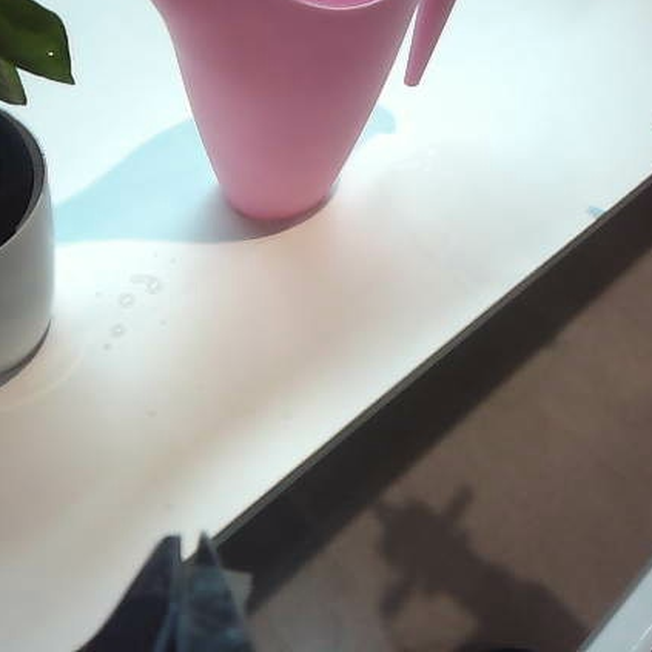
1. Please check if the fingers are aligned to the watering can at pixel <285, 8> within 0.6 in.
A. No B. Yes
A.
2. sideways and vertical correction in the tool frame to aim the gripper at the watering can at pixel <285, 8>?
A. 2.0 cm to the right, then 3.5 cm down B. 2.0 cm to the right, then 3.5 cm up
B.
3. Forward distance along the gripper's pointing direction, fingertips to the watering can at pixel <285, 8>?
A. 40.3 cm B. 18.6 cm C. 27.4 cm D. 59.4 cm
C.
